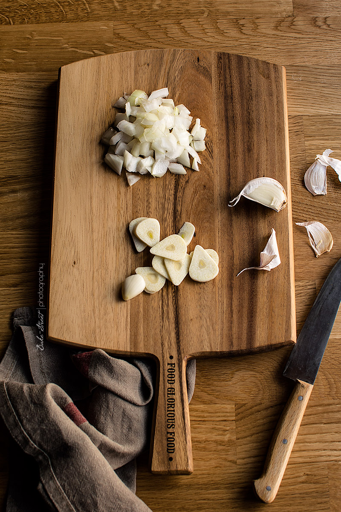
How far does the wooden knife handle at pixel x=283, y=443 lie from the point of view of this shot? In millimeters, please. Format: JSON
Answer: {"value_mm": 510}
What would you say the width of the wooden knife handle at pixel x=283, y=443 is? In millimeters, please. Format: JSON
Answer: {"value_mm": 18}
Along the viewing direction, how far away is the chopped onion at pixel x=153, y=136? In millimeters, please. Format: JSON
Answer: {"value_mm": 533}
